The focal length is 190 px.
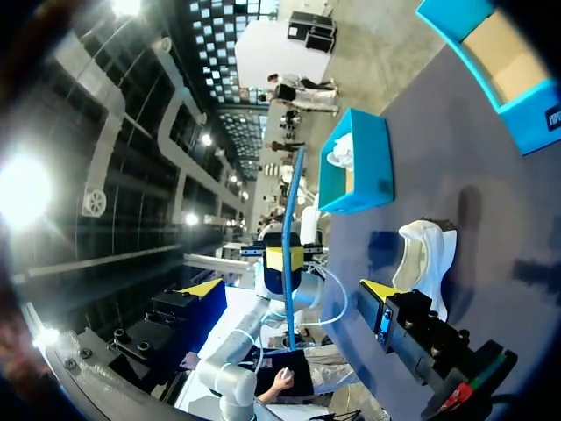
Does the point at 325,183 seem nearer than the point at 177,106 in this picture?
Yes

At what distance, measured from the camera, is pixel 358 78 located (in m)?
2.28

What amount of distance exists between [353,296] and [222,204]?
727.3 centimetres

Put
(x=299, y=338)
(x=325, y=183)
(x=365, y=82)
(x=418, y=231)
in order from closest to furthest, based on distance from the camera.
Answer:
(x=418, y=231), (x=325, y=183), (x=365, y=82), (x=299, y=338)

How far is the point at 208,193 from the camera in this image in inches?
272.66

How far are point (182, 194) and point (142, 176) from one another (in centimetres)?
202.0

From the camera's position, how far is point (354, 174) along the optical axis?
477 millimetres

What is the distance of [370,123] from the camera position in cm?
51.2

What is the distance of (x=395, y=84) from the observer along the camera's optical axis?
4.557ft

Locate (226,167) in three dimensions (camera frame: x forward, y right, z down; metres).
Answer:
(7.164, -2.755, -2.017)

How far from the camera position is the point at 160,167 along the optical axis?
14.476 ft

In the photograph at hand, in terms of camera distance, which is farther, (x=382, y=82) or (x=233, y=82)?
(x=233, y=82)

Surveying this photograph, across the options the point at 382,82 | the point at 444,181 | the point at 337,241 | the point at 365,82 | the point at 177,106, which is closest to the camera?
the point at 444,181

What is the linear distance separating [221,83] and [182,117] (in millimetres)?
1856

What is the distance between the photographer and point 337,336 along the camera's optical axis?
2.388 feet

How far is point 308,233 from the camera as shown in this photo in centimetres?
185.2

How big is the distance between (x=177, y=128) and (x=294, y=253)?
644.7 centimetres

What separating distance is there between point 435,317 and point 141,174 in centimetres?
563.7

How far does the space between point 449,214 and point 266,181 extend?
678.3 cm

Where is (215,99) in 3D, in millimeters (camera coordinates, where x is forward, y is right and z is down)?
(5794, -3072, -4593)

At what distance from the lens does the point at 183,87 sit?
4.04 meters

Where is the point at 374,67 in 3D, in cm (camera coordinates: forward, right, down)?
(174.4, 112.8, -203.2)

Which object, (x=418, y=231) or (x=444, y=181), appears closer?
(x=418, y=231)
